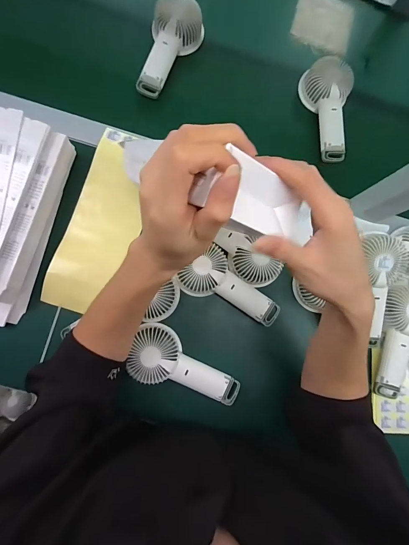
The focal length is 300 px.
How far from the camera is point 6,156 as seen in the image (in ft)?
1.322

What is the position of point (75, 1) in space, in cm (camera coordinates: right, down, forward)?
(-20.4, -42.7, 46.7)

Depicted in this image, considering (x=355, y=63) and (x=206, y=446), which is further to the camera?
(x=355, y=63)

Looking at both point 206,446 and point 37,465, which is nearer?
point 37,465

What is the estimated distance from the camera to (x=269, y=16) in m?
0.551

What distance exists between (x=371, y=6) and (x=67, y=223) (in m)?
0.694

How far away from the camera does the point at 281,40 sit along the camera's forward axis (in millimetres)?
553

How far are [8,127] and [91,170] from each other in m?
0.118

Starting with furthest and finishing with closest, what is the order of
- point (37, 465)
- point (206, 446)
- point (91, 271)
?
point (91, 271) > point (206, 446) > point (37, 465)

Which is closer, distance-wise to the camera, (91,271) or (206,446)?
(206,446)

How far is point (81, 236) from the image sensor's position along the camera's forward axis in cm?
47.7

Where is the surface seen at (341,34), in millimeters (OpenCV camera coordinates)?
(258, -447, 556)

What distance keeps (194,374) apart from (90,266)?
243 mm

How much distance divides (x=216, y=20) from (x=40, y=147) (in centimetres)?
40.4

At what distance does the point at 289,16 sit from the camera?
54.9cm

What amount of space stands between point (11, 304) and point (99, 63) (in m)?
0.424

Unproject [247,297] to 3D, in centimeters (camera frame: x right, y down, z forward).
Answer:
(6.7, 3.9, 45.9)

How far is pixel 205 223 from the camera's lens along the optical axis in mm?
211

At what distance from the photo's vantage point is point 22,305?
17.64 inches

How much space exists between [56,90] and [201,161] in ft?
1.503

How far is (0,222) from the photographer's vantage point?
0.396 metres

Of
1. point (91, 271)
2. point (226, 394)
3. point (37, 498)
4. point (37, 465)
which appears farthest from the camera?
point (91, 271)

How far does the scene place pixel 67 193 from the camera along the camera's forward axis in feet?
1.558
